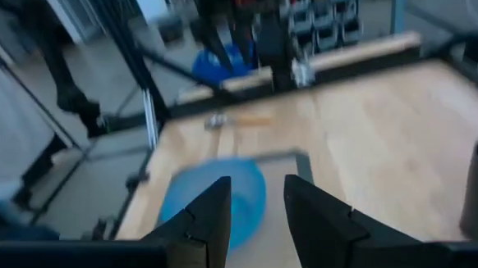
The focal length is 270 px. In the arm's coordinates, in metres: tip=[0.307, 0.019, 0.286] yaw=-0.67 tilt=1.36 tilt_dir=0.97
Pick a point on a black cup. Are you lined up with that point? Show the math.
Black cup: at (477, 213)
Going straight down, the gripper lands: below the picture
Offset right in the picture ≈ 0.201 m
Offset up in the picture ≈ 0.117 m
Picture right, in the arm's axes = (cos(yaw), sin(yaw)) = (cos(-0.67), sin(-0.67)) = (0.784, -0.621)
Picture up, in the arm's axes = (-sin(yaw), cos(yaw)) = (0.621, 0.784)
Move = offset right × picture right + offset up × picture up = 0.201 × (0.784, -0.621) + 0.117 × (0.621, 0.784) = (0.230, -0.033) m
Goal = tip + move = (0.307, 0.019) + (0.230, -0.033) = (0.537, -0.014) m
Distance to move = √(0.230² + (-0.033)²) = 0.232 m
Lined up (within 0.02 m)? 0.232 ≥ 0.02, so no
